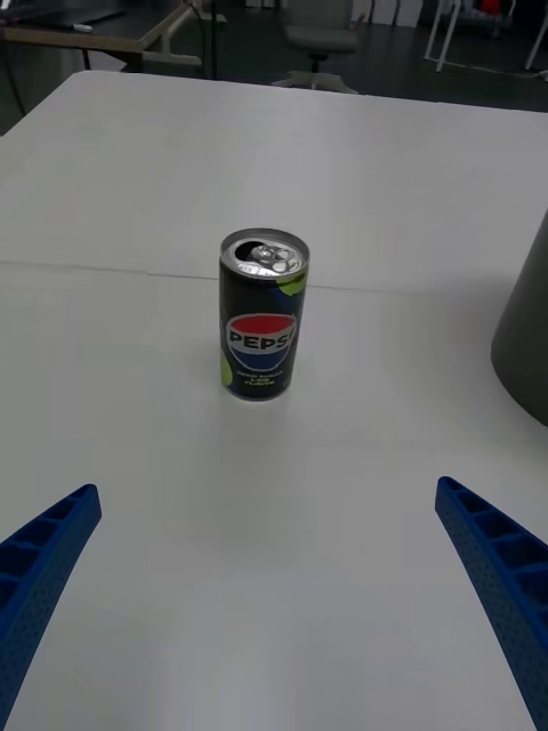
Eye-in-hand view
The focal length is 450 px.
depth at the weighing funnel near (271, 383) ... Not in the image.
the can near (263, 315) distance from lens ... 25.5 cm.
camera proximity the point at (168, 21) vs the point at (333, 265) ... The point at (333, 265).
